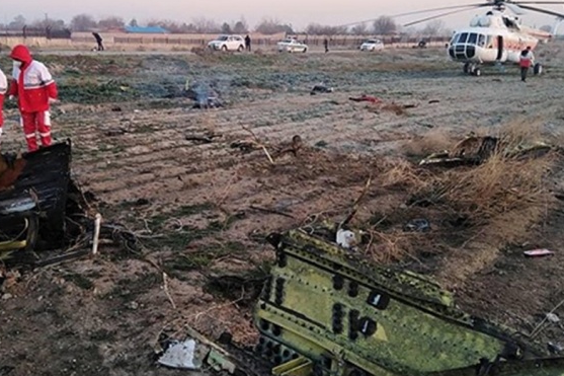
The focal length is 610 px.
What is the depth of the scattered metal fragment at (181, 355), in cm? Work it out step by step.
Opposite edges: (156, 360), (201, 361)
True size ≈ 26.8 cm
Apparent size = √((201 − 156)² + (361 − 360)²) = 45 px
Distance = focal length × true size ÷ apparent size = 610 × 26.8 ÷ 45 = 363.3 cm
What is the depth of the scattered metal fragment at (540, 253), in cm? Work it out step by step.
Opposite edges: (523, 254), (553, 251)
True size ≈ 28.9 cm
Apparent size = √((553 − 523)² + (254 − 251)²) = 30 px
Distance = focal length × true size ÷ apparent size = 610 × 28.9 ÷ 30 = 587.6 cm
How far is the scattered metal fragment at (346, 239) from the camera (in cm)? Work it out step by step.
Opposite edges: (335, 238), (360, 238)
True size ≈ 20.8 cm
Apparent size = 360 − 335 = 25 px
Distance = focal length × true size ÷ apparent size = 610 × 20.8 ÷ 25 = 507.5 cm
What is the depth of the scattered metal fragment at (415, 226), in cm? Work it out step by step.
Opposite edges: (403, 227), (430, 227)
True size ≈ 28.2 cm
Apparent size = 430 − 403 = 27 px
Distance = focal length × true size ÷ apparent size = 610 × 28.2 ÷ 27 = 637.1 cm
